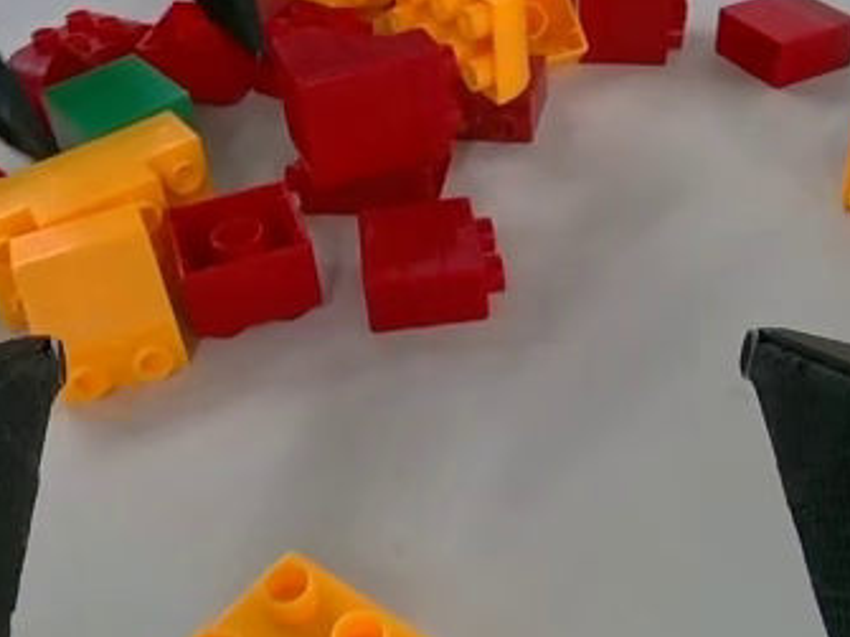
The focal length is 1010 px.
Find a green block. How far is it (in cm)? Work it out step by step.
Location: (117, 95)
Edges: (50, 110), (183, 89)
Apparent size = √((183 - 50)² + (110 - 89)²) = 135 px
True size ≈ 3.7 cm
Depth = focal length · true size / apparent size = 1010 · 3.7 / 135 = 27.7 cm
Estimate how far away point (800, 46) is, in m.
0.293
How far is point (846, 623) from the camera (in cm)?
8.3
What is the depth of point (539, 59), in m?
0.297
